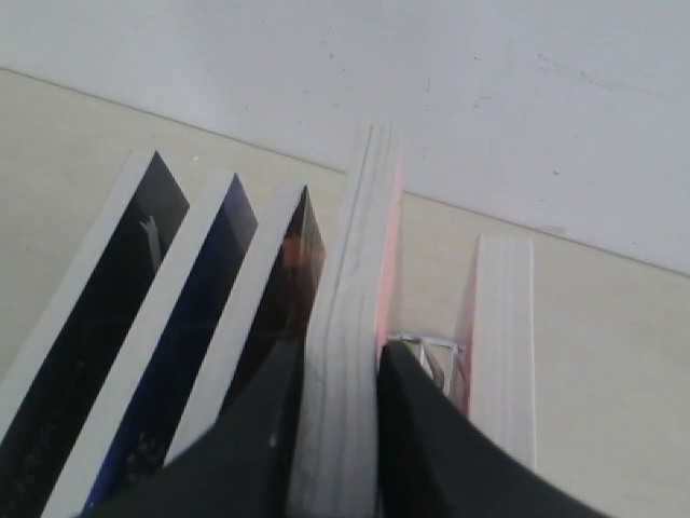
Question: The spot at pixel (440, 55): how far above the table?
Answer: 14.3 centimeters

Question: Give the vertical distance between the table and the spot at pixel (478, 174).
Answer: 4.6 centimeters

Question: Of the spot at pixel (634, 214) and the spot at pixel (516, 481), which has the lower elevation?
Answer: The spot at pixel (634, 214)

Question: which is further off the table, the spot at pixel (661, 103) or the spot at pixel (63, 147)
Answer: The spot at pixel (661, 103)

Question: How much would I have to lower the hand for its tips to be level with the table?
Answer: 24.3 centimeters

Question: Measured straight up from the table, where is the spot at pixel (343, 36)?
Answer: 14.1 centimeters

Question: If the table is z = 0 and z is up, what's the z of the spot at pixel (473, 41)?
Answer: 15.8 centimeters

